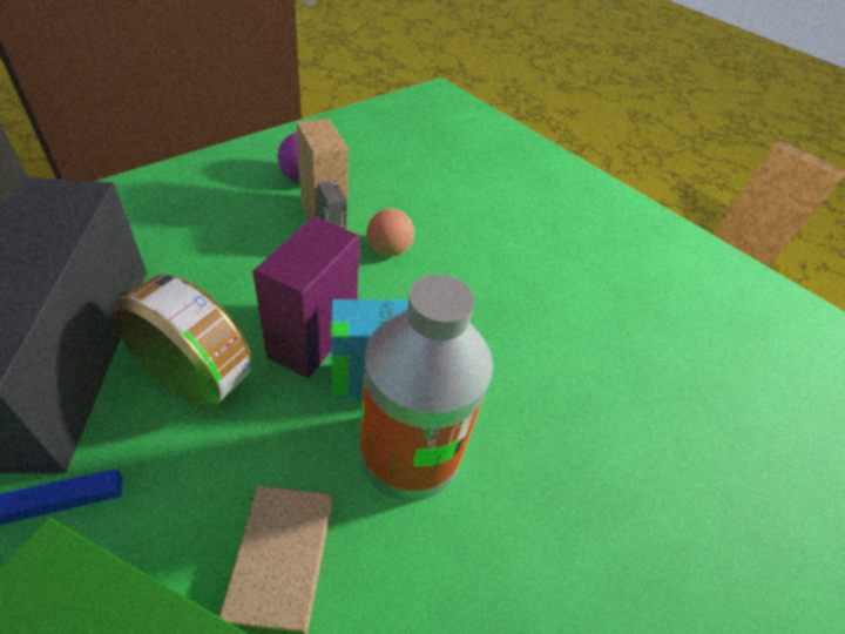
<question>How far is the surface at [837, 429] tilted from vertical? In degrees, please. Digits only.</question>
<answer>90</answer>
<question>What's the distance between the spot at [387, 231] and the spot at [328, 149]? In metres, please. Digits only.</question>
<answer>0.081</answer>
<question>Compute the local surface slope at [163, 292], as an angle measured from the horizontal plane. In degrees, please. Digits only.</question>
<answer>5</answer>
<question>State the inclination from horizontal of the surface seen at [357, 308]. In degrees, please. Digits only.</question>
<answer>0</answer>
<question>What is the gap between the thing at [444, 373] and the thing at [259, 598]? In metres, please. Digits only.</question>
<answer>0.026</answer>
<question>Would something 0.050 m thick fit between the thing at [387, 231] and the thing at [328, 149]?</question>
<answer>No.</answer>
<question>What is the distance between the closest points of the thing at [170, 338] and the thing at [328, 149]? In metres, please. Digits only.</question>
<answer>0.155</answer>
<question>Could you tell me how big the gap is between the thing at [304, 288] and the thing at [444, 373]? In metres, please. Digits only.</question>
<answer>0.057</answer>
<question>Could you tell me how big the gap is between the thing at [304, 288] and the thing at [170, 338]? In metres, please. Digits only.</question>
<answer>0.024</answer>
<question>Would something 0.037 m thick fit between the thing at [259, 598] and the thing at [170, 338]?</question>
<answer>Yes.</answer>
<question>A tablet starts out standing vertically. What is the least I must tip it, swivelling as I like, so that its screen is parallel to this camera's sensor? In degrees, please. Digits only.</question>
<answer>48</answer>
